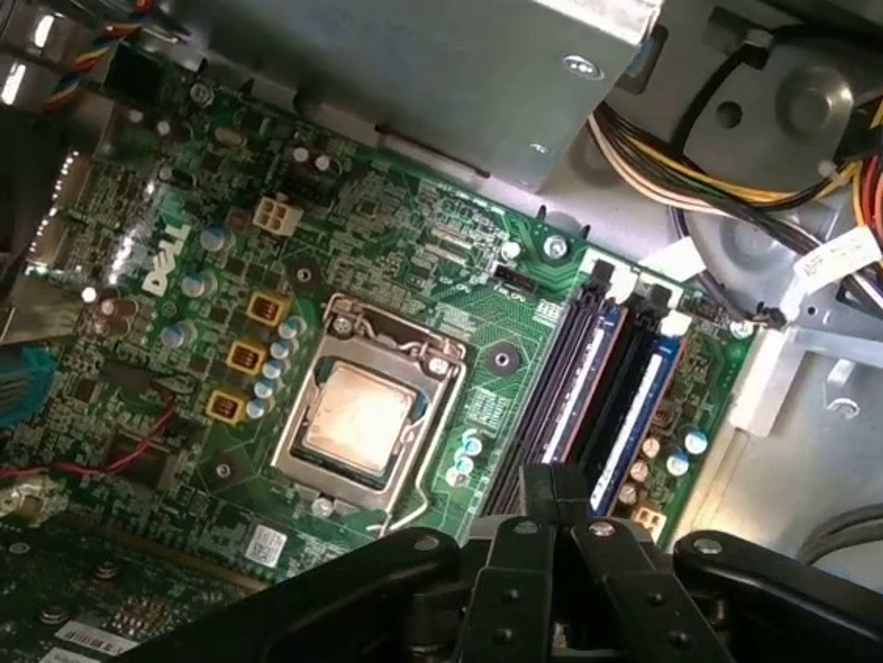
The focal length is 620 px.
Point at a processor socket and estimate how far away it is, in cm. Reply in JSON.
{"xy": [380, 388], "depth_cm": 21.2}
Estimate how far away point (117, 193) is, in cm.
21.1
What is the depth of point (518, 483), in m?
0.21
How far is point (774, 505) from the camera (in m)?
0.24
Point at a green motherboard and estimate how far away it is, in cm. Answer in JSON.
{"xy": [224, 232], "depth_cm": 21.0}
